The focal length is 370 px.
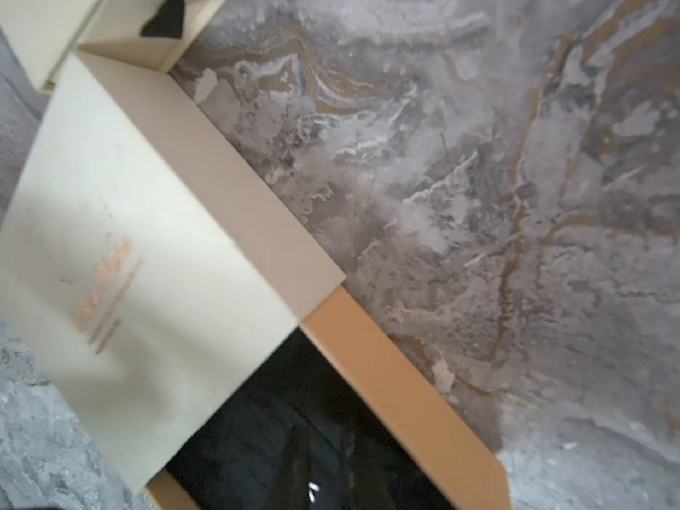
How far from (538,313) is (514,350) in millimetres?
12

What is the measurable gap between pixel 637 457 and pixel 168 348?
0.129 m

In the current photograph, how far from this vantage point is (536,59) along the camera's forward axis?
0.090 m

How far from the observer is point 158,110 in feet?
0.341

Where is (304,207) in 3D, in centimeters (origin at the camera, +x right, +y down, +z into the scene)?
(-1.2, -1.5, 11.9)

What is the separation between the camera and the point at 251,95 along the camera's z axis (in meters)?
0.117

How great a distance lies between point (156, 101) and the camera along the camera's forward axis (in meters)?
0.107

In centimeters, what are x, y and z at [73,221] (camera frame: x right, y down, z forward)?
(-7.9, -0.9, 10.5)

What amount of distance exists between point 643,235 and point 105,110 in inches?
5.44

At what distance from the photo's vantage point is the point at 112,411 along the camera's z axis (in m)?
0.116

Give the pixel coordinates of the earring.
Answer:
[313, 490]

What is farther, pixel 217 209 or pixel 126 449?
pixel 126 449

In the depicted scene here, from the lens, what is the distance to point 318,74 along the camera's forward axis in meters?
0.109

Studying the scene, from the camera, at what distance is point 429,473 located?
0.085 metres

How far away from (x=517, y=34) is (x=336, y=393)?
9.9cm

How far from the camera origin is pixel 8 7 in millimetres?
98
